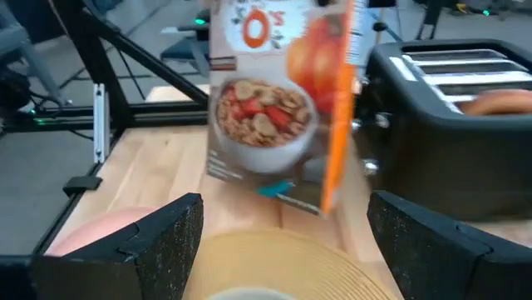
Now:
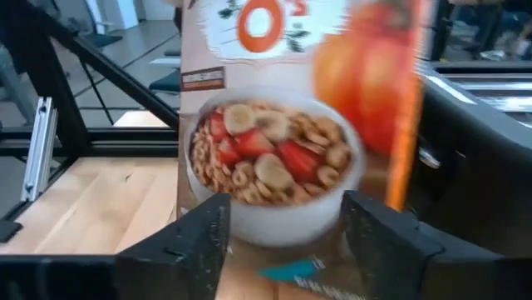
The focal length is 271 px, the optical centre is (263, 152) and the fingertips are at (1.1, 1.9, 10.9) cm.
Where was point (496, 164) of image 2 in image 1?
[415, 124]
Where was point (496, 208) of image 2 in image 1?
[416, 152]
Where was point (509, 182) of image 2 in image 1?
[422, 135]
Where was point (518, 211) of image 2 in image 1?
[427, 154]
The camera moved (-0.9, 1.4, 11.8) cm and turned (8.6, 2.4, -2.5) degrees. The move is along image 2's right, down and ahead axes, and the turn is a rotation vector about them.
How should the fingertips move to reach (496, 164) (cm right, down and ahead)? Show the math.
Same point in image 1: (415, 124)
Lens distortion: small
Corrected for the turn = (415, 124) rotated by (-8.6, -2.4, 2.5) degrees = (400, 171)
Shift in x = 400 - 496 = -96 px
Pixels from centre = 400 - 263 = 137 px
Depth = (focal length * move right - pixels from centre * move ahead) / shift = (271 * (-0.9) - 137 * 11.8) / (-96) = (-243.9 - 1616.6) / (-96) = -1860.5 / (-96) = 19.4 cm
Right of the camera ~ 16.9 cm
Down from the camera ~ 0.9 cm
From the fingertips = (right, down, depth) - fingertips = (16.9, 0.9, 19.4) - (1.1, 1.9, 10.9) = (15.8, -1.0, 8.5) cm
Between the fingers? no
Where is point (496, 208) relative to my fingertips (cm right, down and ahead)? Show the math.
Same point in image 1: (416, 152)
Lens distortion: small
Corrected for the turn = (416, 152) rotated by (-8.6, -2.4, 2.5) degrees = (402, 199)
Shift in x = 402 - 496 = -94 px
Pixels from centre = 402 - 263 = 139 px
Depth = (focal length * move right - pixels from centre * move ahead) / shift = (271 * (-0.9) - 139 * 11.8) / (-94) = (-243.9 - 1640.2) / (-94) = -1884.1 / (-94) = 20.0 cm
Right of the camera ~ 17.5 cm
Down from the camera ~ 4.2 cm
From the fingertips = (right, down, depth) - fingertips = (17.5, 4.2, 20.0) - (1.1, 1.9, 10.9) = (16.4, 2.3, 9.1) cm
Between the fingers? no
